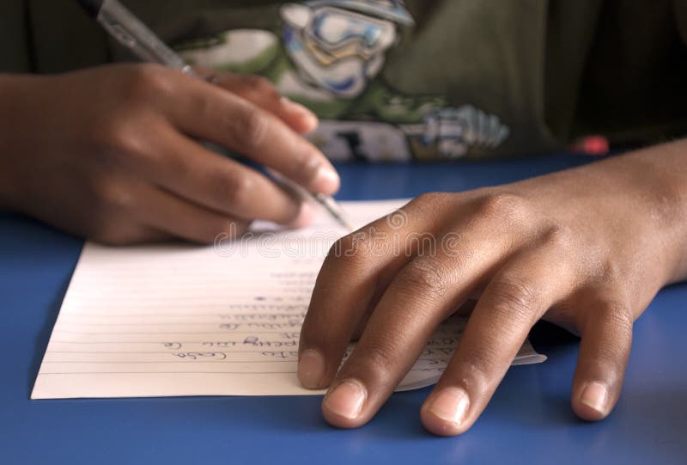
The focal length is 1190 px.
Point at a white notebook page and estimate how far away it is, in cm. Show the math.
Position in the image: (203, 317)
Edge pixels: (52, 334), (540, 355)
Size in the image = √((540 - 52)² + (355 - 334)²) = 488 px
True size ≈ 14.5 cm
Distance = focal length · true size / size in the image = 1190 · 14.5 / 488 = 35.4 cm
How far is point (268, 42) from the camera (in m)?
0.469
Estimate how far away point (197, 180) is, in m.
0.396
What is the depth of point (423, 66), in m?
0.478
